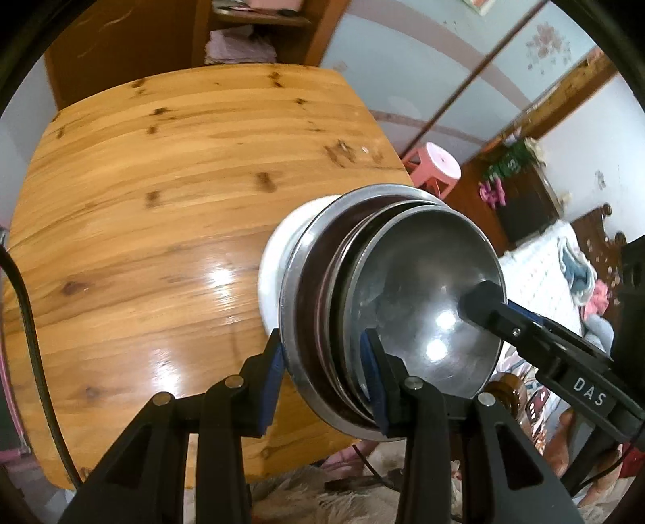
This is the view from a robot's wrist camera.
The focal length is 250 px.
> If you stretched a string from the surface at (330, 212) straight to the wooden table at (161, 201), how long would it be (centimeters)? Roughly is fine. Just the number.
22
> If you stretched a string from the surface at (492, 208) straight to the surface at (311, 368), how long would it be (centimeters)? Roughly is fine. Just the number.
226
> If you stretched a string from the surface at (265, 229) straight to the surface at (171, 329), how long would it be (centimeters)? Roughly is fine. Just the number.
14
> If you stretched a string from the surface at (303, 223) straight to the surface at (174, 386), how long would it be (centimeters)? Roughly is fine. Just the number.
21
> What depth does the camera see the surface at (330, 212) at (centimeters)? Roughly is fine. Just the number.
13
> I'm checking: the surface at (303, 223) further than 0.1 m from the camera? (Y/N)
Y.
